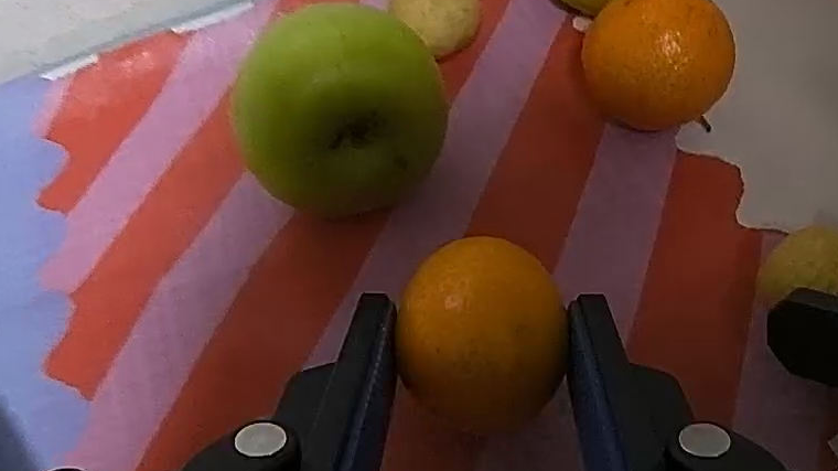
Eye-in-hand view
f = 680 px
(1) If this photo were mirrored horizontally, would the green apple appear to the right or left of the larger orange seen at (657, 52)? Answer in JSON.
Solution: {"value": "right"}
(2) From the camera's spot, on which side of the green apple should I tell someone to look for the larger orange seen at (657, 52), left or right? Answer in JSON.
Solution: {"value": "right"}
